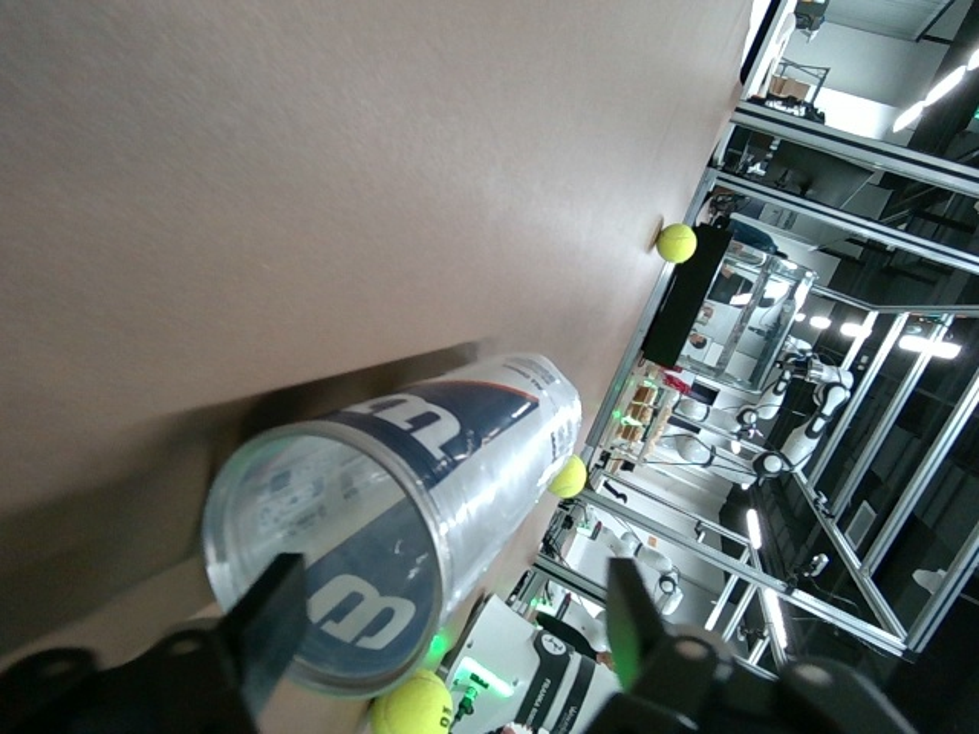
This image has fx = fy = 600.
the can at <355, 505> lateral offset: left: 3.6 cm
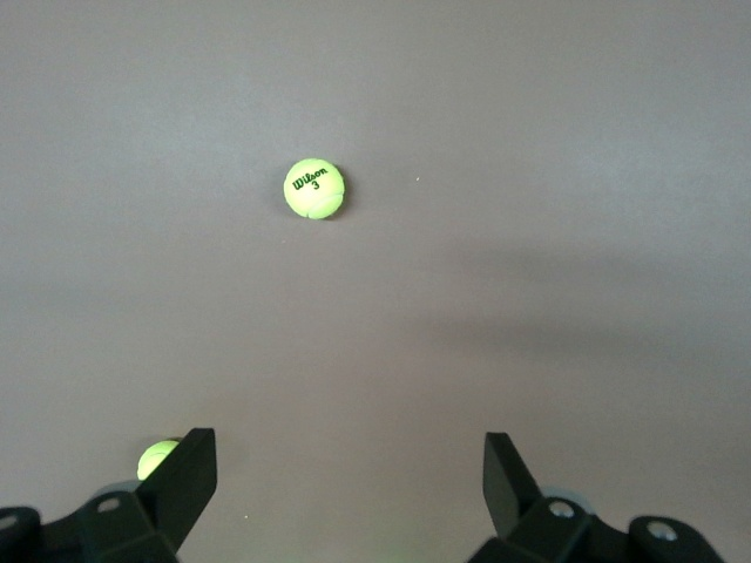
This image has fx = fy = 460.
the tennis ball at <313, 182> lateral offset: left: 6.2 cm
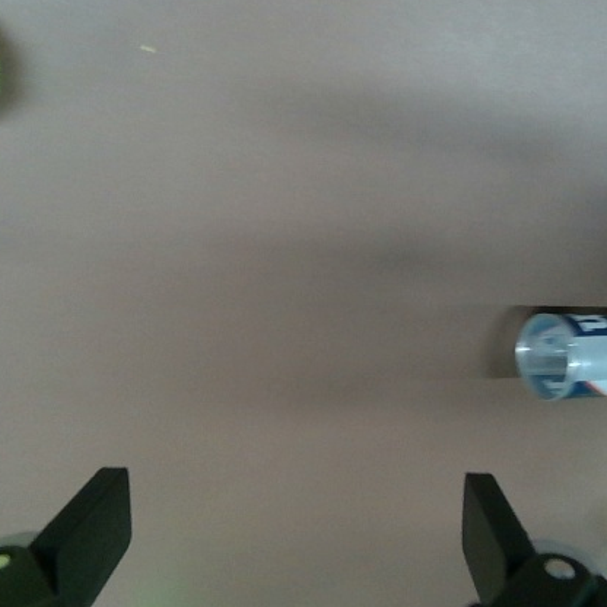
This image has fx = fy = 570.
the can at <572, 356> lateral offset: right: 20.9 cm
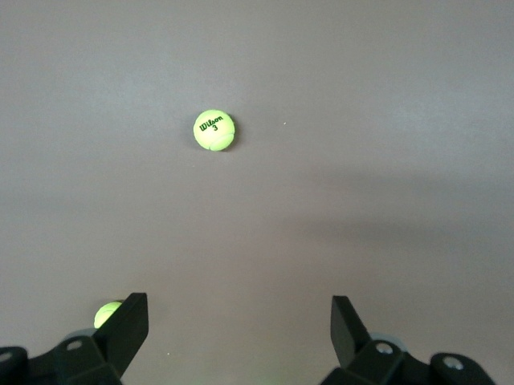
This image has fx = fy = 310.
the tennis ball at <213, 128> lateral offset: left: 6.5 cm
